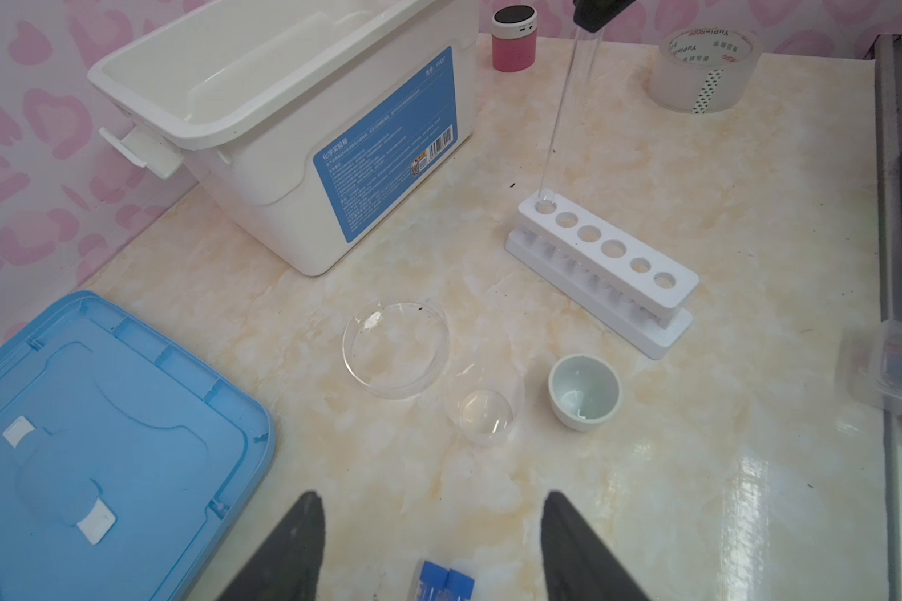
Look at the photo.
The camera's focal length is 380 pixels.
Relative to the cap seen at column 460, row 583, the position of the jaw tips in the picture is higher.
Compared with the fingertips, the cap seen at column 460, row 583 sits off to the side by 2cm right.
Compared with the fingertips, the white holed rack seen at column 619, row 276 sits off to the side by 14cm right.
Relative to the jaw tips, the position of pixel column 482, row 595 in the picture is lower.
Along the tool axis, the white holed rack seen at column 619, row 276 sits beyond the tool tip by 19cm.
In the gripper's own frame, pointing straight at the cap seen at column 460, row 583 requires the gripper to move down.
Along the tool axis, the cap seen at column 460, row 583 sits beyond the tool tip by 7cm.
